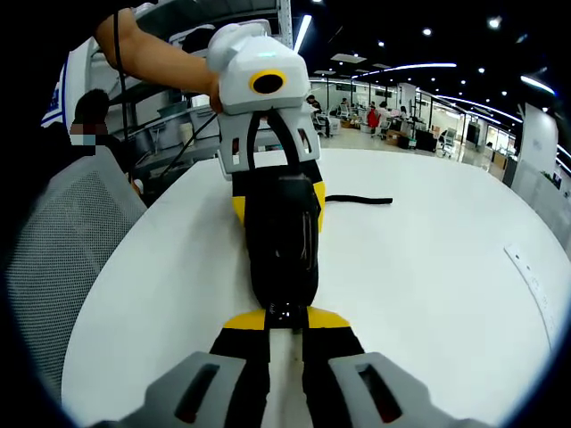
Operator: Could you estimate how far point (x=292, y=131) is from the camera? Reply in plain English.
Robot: From where the picture was taken, point (x=292, y=131) is about 6.4 inches away.
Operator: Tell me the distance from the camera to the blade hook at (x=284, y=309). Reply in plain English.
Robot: Relative to the camera, the blade hook at (x=284, y=309) sits at a depth of 4.3 inches.
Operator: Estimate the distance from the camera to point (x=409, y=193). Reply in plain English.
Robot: Point (x=409, y=193) lies at roughly 10.7 inches from the camera.
